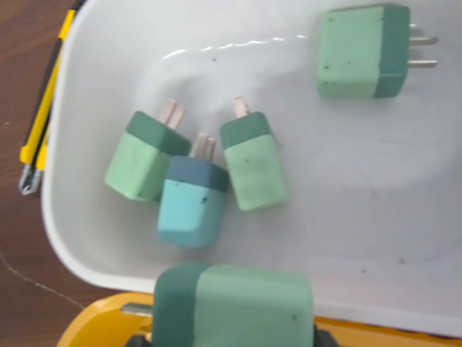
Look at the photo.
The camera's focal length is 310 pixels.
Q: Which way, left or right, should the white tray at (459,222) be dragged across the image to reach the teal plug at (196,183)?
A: Left.
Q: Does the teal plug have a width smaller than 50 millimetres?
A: Yes.
